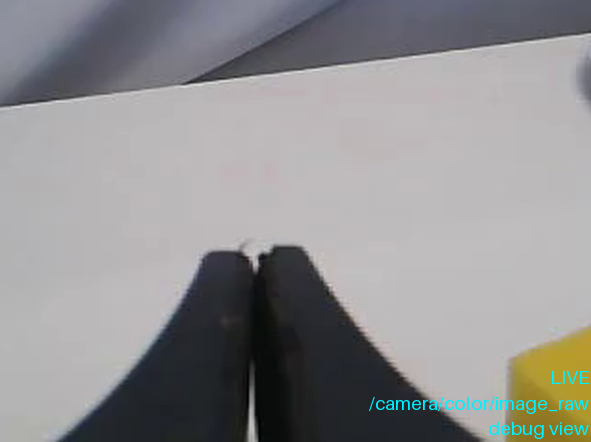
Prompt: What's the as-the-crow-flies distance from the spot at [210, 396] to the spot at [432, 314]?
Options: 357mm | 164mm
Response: 357mm

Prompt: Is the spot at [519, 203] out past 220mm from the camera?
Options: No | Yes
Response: Yes

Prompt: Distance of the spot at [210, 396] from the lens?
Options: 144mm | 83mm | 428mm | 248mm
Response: 83mm

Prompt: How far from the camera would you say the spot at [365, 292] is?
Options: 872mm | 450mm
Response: 450mm

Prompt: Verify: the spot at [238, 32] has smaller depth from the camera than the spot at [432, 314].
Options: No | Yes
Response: No

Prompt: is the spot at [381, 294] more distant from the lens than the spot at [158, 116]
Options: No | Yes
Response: No

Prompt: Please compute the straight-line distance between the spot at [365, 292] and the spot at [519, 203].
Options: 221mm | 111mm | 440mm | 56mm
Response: 111mm

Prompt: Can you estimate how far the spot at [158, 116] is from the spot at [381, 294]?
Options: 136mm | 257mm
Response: 257mm

